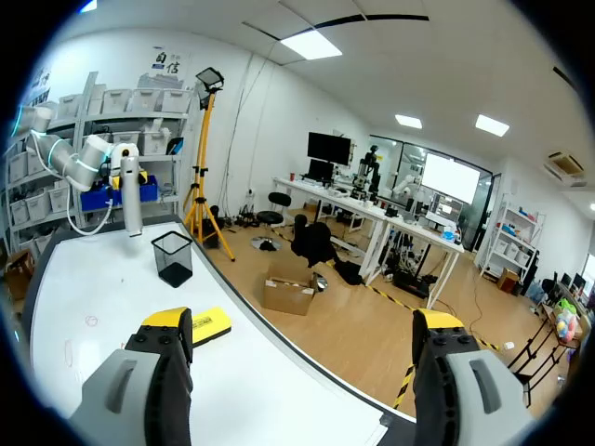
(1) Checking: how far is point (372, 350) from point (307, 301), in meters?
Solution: 0.607 meters
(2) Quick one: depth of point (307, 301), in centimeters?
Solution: 132.4 centimeters
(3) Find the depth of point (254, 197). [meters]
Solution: 3.098 meters
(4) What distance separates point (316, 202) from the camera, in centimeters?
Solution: 426.0 centimeters
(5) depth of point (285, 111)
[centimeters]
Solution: 287.9 centimeters
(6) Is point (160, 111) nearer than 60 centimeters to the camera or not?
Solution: no
